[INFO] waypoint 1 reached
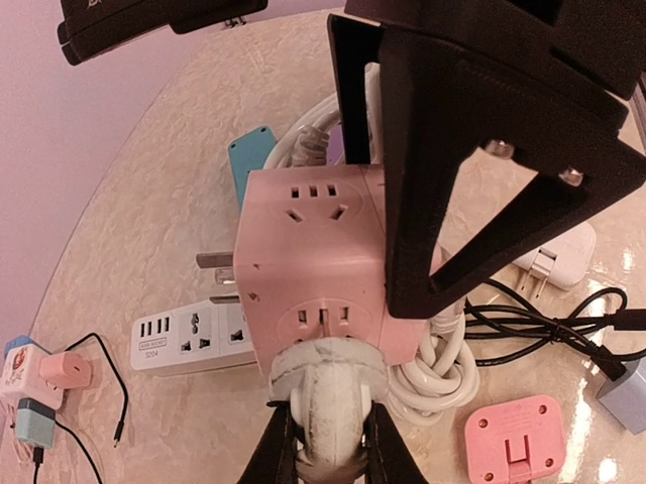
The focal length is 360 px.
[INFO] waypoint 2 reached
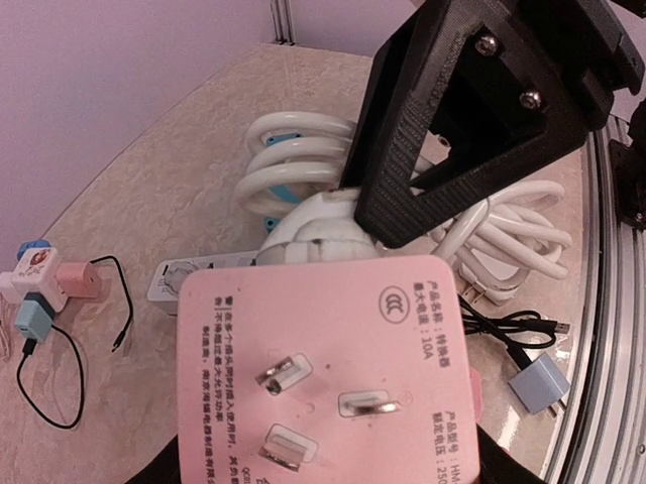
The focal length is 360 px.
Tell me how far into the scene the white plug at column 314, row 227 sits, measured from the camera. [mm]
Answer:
The white plug at column 314, row 227 sits about 90mm away.
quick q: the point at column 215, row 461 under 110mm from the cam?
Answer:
Yes.
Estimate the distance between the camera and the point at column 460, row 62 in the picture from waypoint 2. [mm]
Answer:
Looks like 92mm.
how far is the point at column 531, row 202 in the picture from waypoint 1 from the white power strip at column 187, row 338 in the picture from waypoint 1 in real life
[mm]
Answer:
approx 257mm
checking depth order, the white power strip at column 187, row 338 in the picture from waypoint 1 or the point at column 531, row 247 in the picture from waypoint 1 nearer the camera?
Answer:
The point at column 531, row 247 in the picture from waypoint 1 is nearer.
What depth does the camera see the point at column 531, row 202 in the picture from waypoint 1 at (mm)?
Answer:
Roughly 78mm.
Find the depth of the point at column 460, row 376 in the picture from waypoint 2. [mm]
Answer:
64mm from the camera.
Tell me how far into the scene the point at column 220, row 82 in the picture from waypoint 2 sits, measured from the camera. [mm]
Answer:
The camera is 637mm from the point at column 220, row 82 in the picture from waypoint 2.
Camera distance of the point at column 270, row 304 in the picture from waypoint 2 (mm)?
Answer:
71mm or so.
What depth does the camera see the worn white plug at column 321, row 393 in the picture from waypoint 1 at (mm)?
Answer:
The worn white plug at column 321, row 393 in the picture from waypoint 1 sits about 78mm away.
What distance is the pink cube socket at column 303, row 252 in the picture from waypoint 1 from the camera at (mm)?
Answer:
It's 93mm away.
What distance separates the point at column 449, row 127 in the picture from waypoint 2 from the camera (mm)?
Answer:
The depth is 114mm.
